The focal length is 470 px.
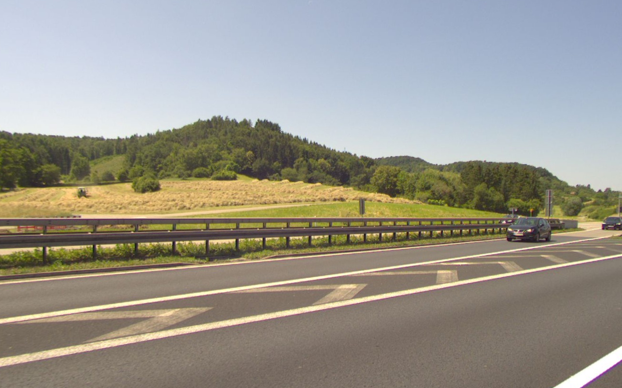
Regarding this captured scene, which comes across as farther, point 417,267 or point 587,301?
point 417,267

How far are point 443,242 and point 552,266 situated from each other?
11.3m

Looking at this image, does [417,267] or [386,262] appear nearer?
[417,267]

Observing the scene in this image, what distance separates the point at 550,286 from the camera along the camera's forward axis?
405 inches

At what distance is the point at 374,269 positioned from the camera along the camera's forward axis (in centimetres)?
1283

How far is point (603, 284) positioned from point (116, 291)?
10.3 m

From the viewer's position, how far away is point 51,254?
500 inches

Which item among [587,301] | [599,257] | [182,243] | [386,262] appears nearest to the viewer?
[587,301]

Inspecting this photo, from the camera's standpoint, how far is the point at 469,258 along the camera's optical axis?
1664 centimetres

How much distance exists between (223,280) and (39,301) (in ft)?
12.3

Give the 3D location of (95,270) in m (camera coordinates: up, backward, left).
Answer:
(-1.89, -11.68, 5.55)

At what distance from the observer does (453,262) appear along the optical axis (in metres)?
15.1

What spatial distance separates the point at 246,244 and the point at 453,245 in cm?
1092

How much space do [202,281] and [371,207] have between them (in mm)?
48087

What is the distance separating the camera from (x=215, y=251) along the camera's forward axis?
54.4ft

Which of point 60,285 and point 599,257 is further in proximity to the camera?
point 599,257

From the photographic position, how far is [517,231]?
91.9 feet

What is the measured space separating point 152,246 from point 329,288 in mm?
7841

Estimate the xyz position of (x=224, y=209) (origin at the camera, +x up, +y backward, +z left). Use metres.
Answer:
(-1.57, -48.50, 9.08)

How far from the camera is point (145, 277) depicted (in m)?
10.6

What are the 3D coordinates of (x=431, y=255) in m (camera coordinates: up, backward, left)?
(-2.18, -17.58, -4.39)

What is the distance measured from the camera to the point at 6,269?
35.0 ft

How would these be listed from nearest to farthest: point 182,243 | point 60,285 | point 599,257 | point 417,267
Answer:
1. point 60,285
2. point 417,267
3. point 182,243
4. point 599,257
